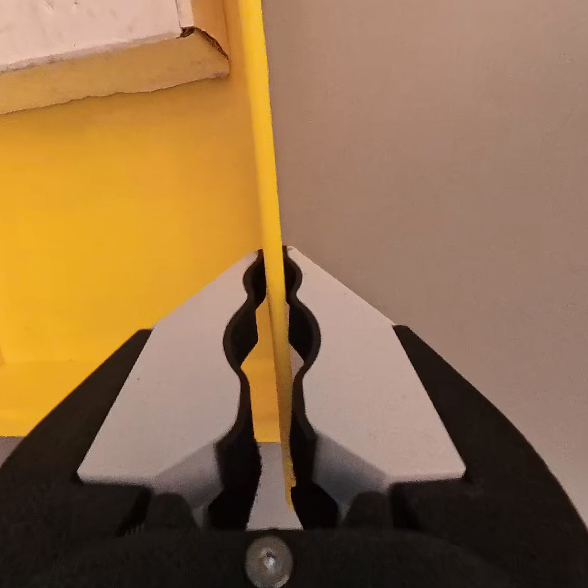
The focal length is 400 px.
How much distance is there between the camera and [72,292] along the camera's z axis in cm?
22.2

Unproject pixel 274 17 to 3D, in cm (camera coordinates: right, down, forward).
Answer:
(-0.9, -12.2, 17.2)

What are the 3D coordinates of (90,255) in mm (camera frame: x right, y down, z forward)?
(-113, -22, 214)

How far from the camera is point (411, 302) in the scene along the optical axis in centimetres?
20.9

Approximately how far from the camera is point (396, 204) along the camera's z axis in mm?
193

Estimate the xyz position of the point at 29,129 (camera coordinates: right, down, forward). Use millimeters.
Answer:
(-136, -85, 196)

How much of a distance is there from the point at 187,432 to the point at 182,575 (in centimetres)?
2.4

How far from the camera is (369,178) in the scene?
19.0 centimetres

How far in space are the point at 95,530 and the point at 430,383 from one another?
64 millimetres

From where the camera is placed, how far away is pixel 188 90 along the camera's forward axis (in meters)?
0.183

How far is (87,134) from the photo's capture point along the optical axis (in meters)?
0.194

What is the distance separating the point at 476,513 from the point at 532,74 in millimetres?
182

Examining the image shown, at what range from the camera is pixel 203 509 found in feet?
0.249

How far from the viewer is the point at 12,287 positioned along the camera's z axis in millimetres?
225

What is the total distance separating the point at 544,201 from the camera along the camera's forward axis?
18.7 centimetres
